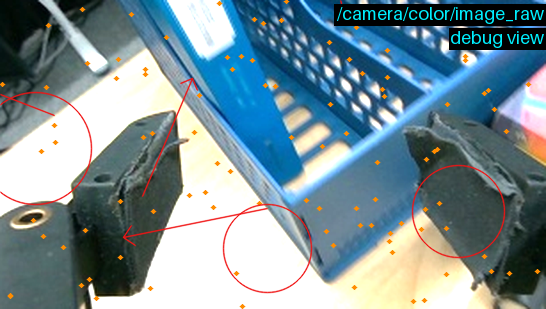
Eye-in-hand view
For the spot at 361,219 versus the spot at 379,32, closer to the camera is the spot at 361,219.
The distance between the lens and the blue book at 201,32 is 16.5 centimeters.
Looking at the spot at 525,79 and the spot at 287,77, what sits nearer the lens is the spot at 525,79.
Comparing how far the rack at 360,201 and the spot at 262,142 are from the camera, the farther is the spot at 262,142.
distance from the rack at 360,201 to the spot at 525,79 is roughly 11.9 centimeters
